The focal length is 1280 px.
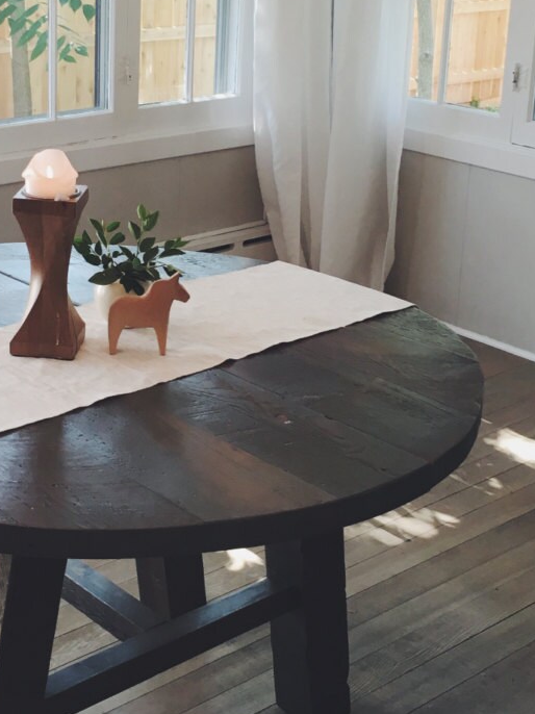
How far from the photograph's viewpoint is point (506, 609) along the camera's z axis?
117 inches

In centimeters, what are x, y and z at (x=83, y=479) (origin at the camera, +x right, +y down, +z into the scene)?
(-25, 17, 175)

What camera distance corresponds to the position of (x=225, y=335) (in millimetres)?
2288

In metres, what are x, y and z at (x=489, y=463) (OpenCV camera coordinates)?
(0.61, 0.29, 3.63)

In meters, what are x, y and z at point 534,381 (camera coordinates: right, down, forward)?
(0.84, 0.07, 4.18)

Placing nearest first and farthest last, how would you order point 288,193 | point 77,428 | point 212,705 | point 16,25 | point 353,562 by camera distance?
point 77,428 → point 212,705 → point 353,562 → point 16,25 → point 288,193

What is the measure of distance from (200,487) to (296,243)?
9.36ft

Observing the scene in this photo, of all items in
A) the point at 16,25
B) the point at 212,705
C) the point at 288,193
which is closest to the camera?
the point at 212,705

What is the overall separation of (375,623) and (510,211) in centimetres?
187

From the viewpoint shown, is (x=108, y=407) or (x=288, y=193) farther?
(x=288, y=193)

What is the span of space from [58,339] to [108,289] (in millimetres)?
142

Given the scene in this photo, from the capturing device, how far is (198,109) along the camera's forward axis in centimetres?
436

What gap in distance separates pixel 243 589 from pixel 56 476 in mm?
824

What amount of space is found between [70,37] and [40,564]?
7.99 feet

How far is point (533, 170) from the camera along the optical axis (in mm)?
4182

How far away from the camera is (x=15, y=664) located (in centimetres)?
190

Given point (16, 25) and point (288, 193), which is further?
point (288, 193)

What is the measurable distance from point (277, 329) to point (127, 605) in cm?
56

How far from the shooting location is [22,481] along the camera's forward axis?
173cm

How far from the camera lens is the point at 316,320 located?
7.82 ft

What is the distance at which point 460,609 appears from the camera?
2.95m

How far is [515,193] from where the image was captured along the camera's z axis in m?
4.27

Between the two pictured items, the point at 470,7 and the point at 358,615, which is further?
the point at 470,7
